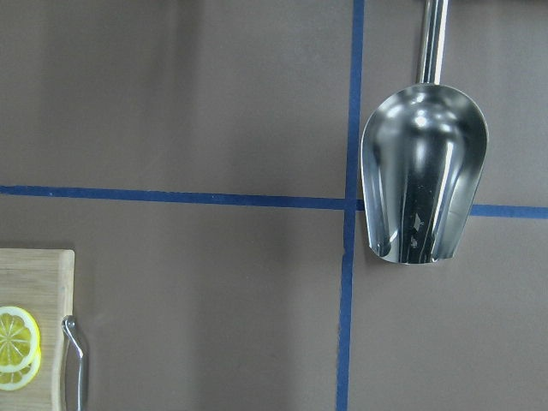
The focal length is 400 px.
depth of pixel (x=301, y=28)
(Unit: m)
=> 0.371 metres
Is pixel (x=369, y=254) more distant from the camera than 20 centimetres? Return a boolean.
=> true
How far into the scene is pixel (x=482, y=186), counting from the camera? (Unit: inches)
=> 13.6 inches
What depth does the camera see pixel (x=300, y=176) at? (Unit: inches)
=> 14.3 inches
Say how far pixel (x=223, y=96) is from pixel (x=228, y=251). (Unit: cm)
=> 14.6 centimetres
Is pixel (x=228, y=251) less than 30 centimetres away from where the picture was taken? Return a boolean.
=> false
